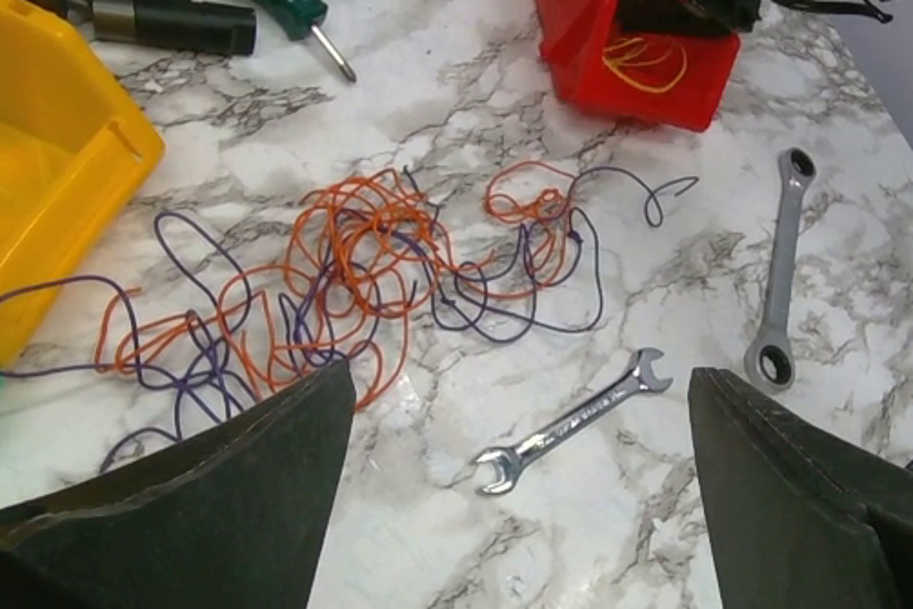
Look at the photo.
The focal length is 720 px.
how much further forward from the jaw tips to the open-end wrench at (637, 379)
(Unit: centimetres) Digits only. 15.9
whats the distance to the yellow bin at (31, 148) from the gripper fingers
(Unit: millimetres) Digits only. 304
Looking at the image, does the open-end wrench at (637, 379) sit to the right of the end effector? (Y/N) Y.
